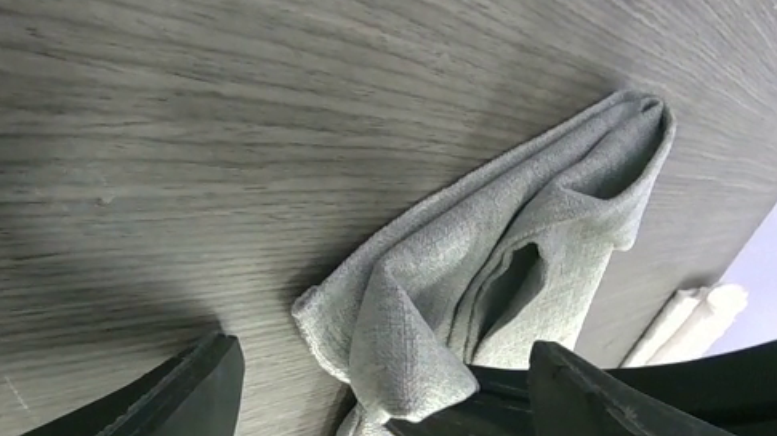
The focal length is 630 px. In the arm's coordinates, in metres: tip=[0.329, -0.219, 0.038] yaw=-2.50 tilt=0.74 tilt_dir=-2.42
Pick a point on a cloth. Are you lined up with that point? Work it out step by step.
Cloth: pixel (484, 271)
Spot straight below the gripper: (321, 290)
Error right in the picture ≈ 0.059 m
Error up in the picture ≈ -0.030 m (measured in the arm's xy plane; from this camera angle, the point appears above the landing spot)
Picture right, in the arm's axes = (cos(yaw), sin(yaw)) = (cos(-2.50), sin(-2.50)) = (-0.801, -0.598)
Picture up, in the arm's axes = (-sin(yaw), cos(yaw)) = (0.598, -0.801)
Move = error right × picture right + error up × picture up = 0.059 × (-0.801, -0.598) + (-0.030) × (0.598, -0.801) = (-0.065, -0.011) m
Target = tip + move = (0.329, -0.219) + (-0.065, -0.011) = (0.264, -0.230) m
Length of the move = √((-0.065)² + (-0.011)²) = 0.066 m
Lined up (within 0.02 m)? 0.066 ≥ 0.02, so no
